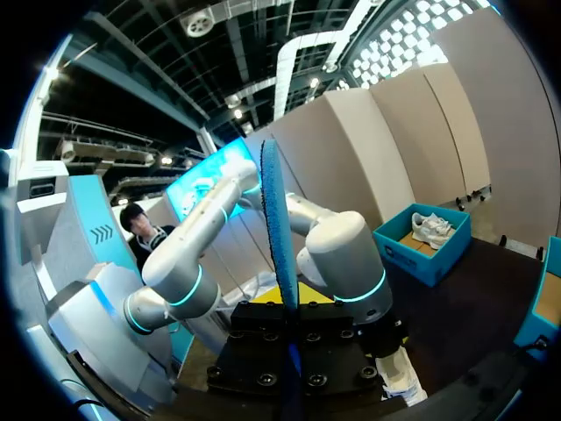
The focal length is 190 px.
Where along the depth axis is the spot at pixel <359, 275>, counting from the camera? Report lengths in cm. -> Maybe 23.4 cm.
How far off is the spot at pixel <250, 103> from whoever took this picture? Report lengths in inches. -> Somewhere near 223.2 in.
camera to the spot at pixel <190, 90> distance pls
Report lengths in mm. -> It's about 3819 mm away.
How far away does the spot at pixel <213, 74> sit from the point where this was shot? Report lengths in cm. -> Roughly 370.5 cm.
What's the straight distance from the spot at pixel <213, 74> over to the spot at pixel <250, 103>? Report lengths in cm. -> Roughly 208.6 cm in a straight line.
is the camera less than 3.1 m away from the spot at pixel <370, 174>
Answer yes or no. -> yes
